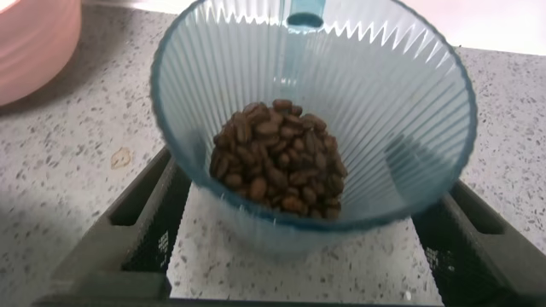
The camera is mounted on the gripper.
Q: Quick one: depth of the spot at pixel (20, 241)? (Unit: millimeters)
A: Somewhere near 149 millimeters.
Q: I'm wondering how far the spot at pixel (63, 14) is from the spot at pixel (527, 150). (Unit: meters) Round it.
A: Best guess: 0.32 meters.
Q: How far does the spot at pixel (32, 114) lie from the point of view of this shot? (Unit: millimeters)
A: About 185 millimeters from the camera.
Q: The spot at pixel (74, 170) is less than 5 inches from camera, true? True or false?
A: false
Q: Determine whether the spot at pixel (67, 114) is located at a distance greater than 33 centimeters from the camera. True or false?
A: false
